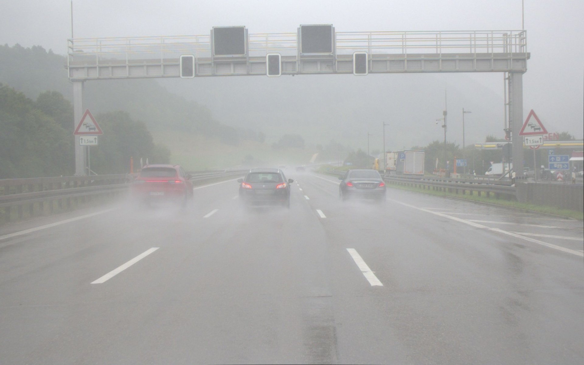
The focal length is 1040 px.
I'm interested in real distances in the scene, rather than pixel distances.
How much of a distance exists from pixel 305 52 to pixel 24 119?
12.2m

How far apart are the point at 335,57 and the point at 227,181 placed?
7038 millimetres

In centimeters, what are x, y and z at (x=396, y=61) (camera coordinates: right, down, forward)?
(461, -505, 4504)

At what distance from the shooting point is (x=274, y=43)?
44.9 meters

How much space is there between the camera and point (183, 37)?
4462 centimetres

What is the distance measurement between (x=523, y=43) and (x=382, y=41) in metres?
6.12

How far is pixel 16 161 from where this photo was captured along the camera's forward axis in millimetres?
40512

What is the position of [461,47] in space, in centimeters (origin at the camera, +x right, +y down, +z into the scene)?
(739, -562, 4494)

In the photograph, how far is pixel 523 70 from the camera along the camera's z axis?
45.1 meters

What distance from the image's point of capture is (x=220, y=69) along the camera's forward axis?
44.8 m

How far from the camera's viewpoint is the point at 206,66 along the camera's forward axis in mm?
44853

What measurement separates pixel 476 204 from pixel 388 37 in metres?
8.22

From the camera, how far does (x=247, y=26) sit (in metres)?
44.6

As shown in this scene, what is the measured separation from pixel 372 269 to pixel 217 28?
30.1m

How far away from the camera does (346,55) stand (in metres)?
44.8

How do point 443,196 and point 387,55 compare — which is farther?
point 387,55

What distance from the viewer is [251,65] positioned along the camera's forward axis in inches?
1763

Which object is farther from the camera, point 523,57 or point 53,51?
point 523,57

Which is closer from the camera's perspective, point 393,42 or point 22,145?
point 22,145

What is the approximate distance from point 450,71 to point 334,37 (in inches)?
207

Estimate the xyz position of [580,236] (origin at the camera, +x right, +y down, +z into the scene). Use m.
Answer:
(8.65, 1.72, 31.01)
